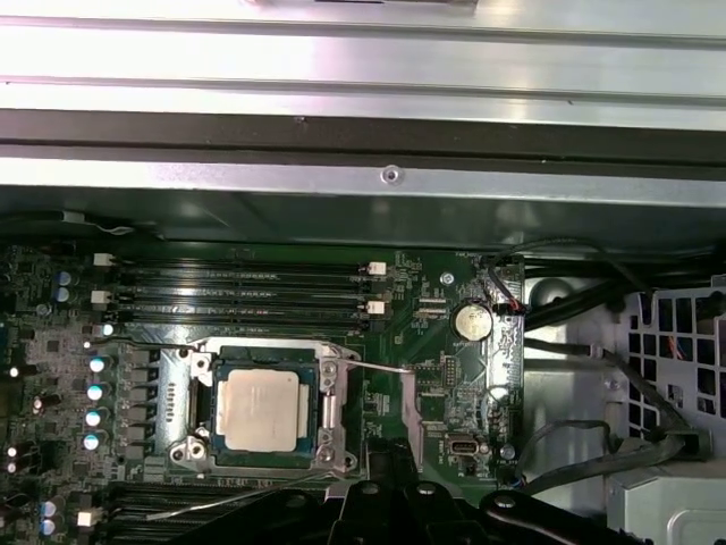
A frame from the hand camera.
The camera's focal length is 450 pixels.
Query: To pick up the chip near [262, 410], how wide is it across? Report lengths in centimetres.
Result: Approx. 4.3 centimetres.
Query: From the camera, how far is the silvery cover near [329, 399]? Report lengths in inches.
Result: Approx. 9.5 inches.
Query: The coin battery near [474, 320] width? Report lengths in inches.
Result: Approx. 0.9 inches.
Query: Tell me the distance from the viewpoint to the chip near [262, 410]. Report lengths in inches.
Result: Approx. 9.4 inches.
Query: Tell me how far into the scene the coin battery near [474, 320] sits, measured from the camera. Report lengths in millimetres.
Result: Approx. 247 millimetres.
